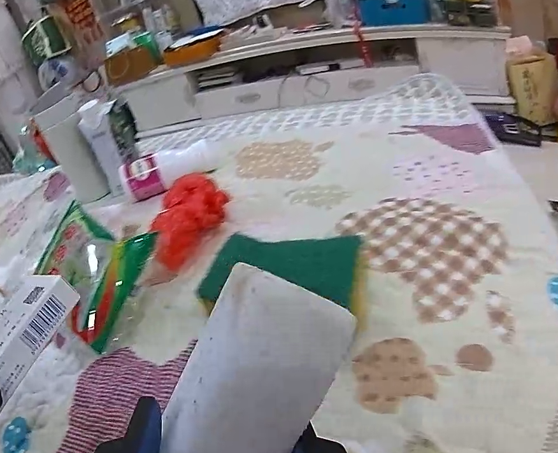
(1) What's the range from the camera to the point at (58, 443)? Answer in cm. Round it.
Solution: 19
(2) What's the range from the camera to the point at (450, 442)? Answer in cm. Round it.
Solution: 16
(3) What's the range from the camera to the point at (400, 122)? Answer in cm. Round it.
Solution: 49
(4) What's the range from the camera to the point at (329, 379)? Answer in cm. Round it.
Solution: 9
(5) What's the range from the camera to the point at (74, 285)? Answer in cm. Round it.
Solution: 27
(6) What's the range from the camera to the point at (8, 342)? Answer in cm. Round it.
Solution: 15
